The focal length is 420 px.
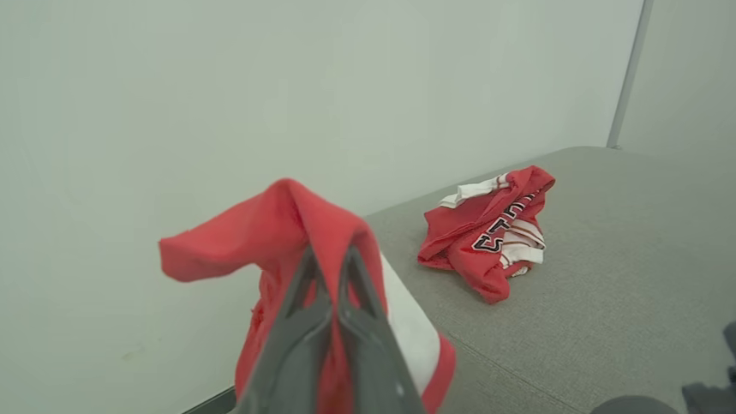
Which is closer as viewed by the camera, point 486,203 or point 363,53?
point 486,203

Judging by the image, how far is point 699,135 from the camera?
1264 millimetres

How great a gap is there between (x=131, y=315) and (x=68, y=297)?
9.1cm

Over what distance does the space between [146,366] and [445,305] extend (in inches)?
18.16

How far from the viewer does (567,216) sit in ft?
2.61

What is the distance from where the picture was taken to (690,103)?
1272 mm

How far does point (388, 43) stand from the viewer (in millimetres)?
772

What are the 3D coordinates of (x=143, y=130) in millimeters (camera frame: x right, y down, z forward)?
(-285, -99, 514)

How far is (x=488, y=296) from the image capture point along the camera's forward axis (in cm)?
50.5

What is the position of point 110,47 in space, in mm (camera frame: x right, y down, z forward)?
(-296, -186, 464)

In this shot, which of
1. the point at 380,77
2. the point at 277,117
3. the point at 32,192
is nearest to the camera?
the point at 32,192

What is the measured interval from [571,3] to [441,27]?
563 mm

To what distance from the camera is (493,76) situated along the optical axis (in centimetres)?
104.5

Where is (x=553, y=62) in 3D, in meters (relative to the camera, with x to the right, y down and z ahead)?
(0.516, -0.402, 1.238)

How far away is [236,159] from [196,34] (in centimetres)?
17.7

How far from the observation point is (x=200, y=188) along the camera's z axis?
59.1cm

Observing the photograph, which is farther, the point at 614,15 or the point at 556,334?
the point at 614,15

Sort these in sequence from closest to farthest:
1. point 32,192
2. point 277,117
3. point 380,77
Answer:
point 32,192 → point 277,117 → point 380,77

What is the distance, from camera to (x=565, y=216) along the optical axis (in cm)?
79.4

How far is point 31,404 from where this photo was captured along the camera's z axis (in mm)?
486

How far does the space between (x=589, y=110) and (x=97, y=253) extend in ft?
4.96

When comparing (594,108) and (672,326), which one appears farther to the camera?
(594,108)

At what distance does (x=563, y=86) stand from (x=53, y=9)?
1295 millimetres
